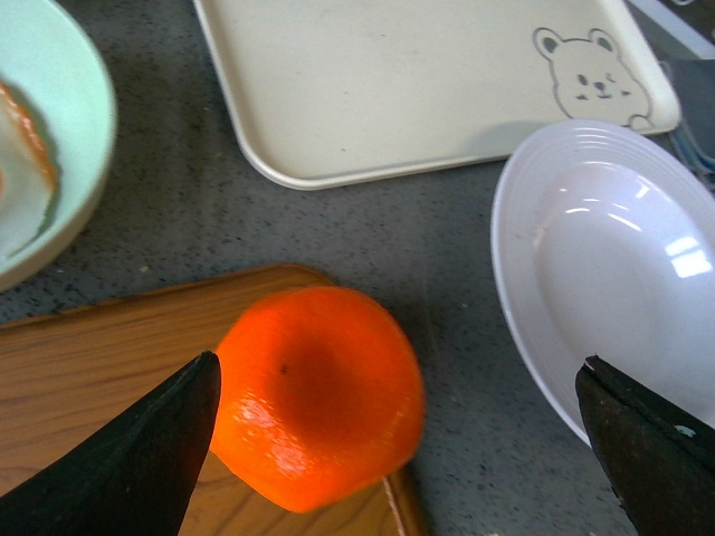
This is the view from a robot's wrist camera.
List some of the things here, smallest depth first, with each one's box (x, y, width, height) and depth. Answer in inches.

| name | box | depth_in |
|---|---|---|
| orange round fruit | [211, 286, 214, 227] | 5.2 |
| brown wooden cutting board | [0, 265, 427, 271] | 6.6 |
| fried egg | [0, 83, 57, 178] | 7.1 |
| light green bowl | [0, 0, 117, 291] | 7.3 |
| cream bear tray | [194, 0, 486, 190] | 10.4 |
| white plate | [492, 119, 223, 324] | 11.5 |

